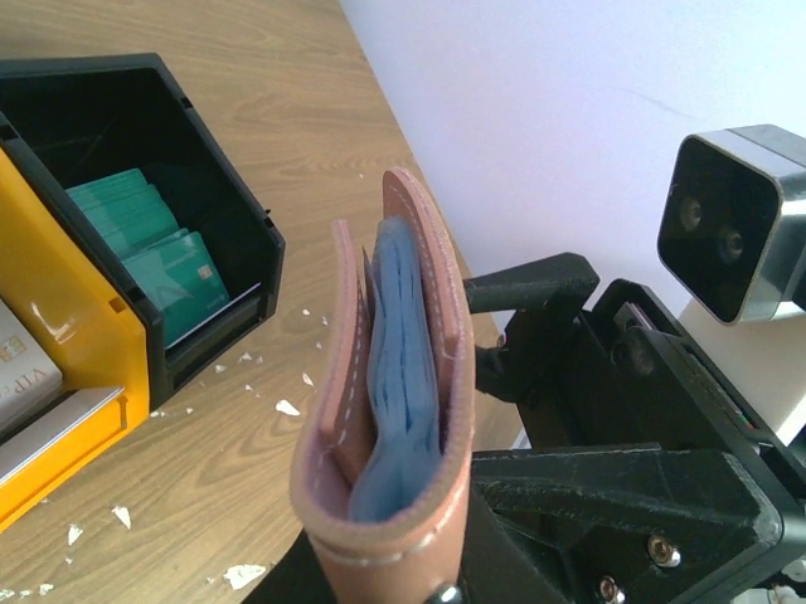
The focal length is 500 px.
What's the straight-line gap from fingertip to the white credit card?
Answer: 0.242 metres
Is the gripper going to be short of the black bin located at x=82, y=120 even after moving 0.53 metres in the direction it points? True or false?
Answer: False
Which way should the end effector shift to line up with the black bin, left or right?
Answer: Left
